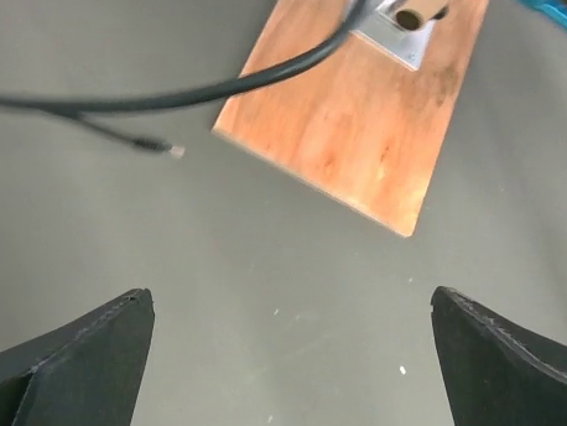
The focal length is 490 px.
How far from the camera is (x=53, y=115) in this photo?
402mm

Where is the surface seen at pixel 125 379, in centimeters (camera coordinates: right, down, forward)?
(-4.1, 4.3, 12.4)

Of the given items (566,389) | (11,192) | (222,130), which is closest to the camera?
(566,389)

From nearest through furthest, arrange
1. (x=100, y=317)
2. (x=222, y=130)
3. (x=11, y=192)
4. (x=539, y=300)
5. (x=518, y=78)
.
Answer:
1. (x=100, y=317)
2. (x=11, y=192)
3. (x=222, y=130)
4. (x=539, y=300)
5. (x=518, y=78)

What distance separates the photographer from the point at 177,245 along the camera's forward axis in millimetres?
415

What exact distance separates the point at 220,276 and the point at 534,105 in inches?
17.74

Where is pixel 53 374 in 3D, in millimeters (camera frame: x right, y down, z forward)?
(-42, 30, 87)

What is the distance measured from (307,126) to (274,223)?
0.10 m

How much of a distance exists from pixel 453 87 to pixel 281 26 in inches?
8.21

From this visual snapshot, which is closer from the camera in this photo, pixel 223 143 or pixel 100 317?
pixel 100 317

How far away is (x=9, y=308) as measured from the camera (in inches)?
14.25

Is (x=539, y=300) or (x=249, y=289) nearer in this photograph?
(x=249, y=289)

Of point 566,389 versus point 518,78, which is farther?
point 518,78

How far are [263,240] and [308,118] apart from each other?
5.07 inches

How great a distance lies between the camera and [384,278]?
0.48m

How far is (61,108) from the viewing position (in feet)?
1.33

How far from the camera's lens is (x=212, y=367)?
0.41 metres

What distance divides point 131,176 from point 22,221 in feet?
0.30

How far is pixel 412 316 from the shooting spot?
0.48 metres

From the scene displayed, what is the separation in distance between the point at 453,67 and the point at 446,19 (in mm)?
59

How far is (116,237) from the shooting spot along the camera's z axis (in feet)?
1.31

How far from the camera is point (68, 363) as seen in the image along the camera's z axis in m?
0.09

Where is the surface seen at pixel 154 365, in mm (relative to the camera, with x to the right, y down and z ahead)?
(-106, 125, 389)
